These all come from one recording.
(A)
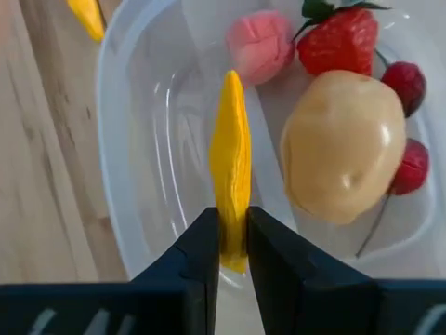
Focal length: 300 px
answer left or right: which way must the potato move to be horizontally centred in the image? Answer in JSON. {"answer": "left"}
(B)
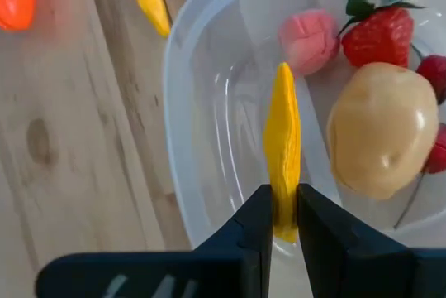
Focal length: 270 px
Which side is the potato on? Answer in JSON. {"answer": "right"}
